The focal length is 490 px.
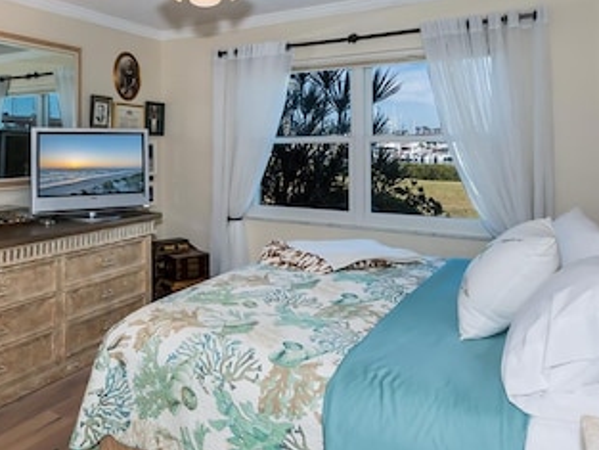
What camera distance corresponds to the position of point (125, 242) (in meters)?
3.29

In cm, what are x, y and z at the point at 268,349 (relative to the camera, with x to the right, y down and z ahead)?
(-12, 39, 167)

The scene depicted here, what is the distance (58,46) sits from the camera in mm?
3156

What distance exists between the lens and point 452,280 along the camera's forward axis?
2.52 meters

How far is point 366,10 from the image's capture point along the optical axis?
342cm

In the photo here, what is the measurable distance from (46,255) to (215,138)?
1.67m

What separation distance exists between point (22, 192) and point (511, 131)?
3163 mm

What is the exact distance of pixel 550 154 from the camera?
10.2 feet

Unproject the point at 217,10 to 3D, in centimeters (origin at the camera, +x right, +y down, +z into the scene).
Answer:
(-64, -164, 354)

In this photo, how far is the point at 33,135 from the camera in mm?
2899

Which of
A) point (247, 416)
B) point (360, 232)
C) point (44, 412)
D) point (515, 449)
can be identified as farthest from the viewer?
point (360, 232)

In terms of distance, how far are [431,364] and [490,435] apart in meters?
0.27

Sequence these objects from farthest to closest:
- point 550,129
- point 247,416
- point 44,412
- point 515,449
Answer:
point 550,129
point 44,412
point 247,416
point 515,449

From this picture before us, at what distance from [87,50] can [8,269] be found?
1789 mm

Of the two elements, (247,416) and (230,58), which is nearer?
(247,416)

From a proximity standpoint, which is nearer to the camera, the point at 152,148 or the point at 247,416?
the point at 247,416

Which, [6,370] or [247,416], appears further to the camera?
[6,370]

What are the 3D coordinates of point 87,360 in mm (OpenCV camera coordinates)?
(-1353, 840, 3068)

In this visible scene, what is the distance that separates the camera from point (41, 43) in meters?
3.04

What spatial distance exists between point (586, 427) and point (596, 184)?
7.56 feet

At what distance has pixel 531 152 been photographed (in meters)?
3.13

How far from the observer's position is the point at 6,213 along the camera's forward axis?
2.94 meters

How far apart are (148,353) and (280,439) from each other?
1.76 ft
